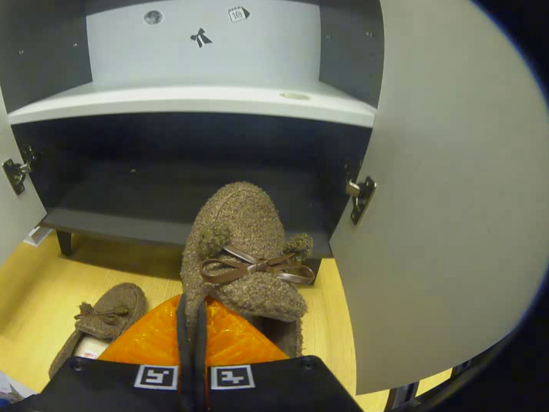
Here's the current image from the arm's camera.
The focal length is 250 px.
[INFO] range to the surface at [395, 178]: 214 millimeters
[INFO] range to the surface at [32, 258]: 297 millimeters
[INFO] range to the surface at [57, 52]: 226 millimeters
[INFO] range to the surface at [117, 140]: 430 millimeters
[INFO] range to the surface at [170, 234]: 302 millimeters
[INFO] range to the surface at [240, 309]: 123 millimeters
